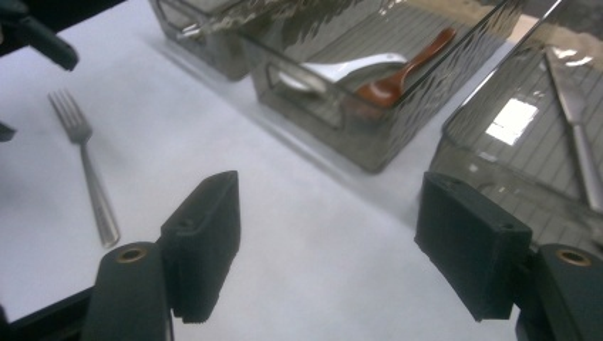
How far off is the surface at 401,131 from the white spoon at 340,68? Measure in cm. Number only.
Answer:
11.1
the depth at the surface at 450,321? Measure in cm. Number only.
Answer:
19.0
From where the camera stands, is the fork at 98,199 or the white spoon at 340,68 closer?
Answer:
fork
